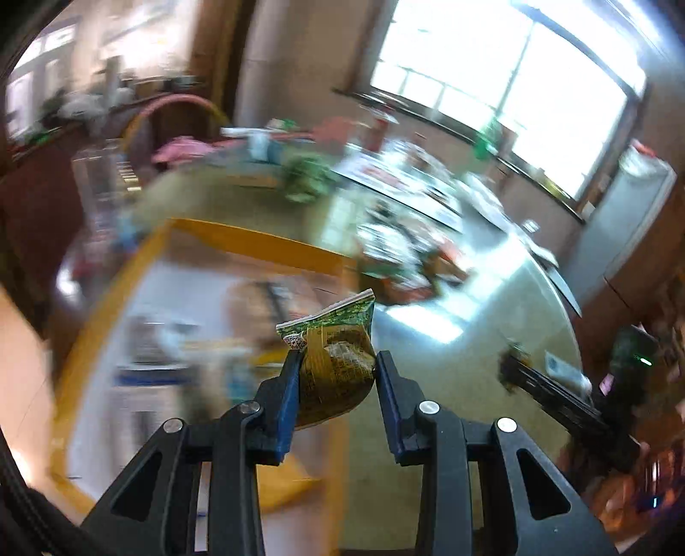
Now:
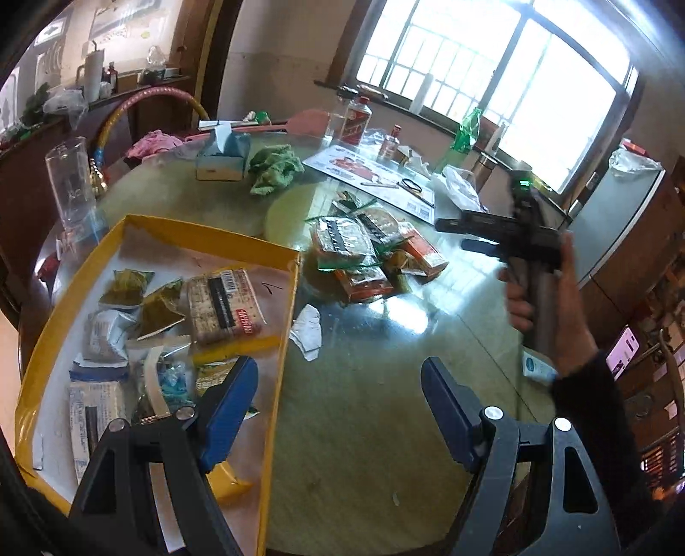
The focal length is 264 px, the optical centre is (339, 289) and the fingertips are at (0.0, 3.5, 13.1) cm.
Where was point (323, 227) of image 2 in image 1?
[366, 235]
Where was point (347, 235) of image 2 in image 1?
[390, 243]
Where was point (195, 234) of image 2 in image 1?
[243, 238]
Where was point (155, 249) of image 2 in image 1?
[200, 253]
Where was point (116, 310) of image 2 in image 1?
[164, 313]
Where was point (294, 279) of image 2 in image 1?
[342, 284]
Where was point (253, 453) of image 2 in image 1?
[316, 450]
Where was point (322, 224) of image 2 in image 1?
[364, 232]
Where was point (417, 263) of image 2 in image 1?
[452, 269]
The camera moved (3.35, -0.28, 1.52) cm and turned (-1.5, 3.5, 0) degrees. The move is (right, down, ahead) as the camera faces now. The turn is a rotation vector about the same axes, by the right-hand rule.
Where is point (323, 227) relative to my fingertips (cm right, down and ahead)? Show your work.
In image 1: (366, 235)
Lens distortion: small
With the camera's turn undone = (366, 235) rotated by (1.5, -3.5, 0) degrees = (350, 228)
Parallax in x = 350 - 323 = 27 px
Pixels from centre = 350 - 339 = 11 px
Depth = (focal length * move right - pixels from centre * move ahead) / parallax = (264 * 3.35 - 11 * 1.52) / 27 = (884.4 - 16.72) / 27 = 867.68 / 27 = 32.1 cm
Right of the camera = (x - centre x) * depth / focal length = (323 - 339) * 32.1 / 264 = -1.9 cm
Down from the camera = (y - centre y) * depth / focal length = (227 - 289) * 32.1 / 264 = -7.5 cm
Offset = (right, down, depth) - fingertips = (-1.9, -7.5, 32.1) - (0.0, 3.5, 13.1) = (-1.9, -11.0, 19.0) cm
Between the fingers? no
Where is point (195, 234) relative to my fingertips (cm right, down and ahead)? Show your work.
In image 1: (243, 238)
Lens distortion: too large to triangulate
Estimated depth ≈ 25.4 cm
Right of the camera ≈ -15.8 cm
Down from the camera ≈ -6.0 cm
Offset = (right, down, depth) - fingertips = (-15.8, -6.0, 25.4) - (0.0, 3.5, 13.1) = (-15.8, -9.5, 12.3) cm
Between the fingers? no
